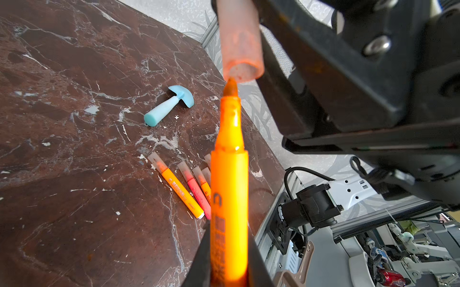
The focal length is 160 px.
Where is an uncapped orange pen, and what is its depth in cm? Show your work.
Pixel: (230, 174)
Edge pixels: (211, 182), (248, 182)
Span in the image = 248 - 211 = 37 px
Physical span ≈ 1.4 cm
Distance = focal length × physical span / span in the image = 160 × 1.4 / 37 = 6.1 cm
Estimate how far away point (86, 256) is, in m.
0.169
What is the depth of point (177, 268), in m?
0.221
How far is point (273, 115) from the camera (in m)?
0.094
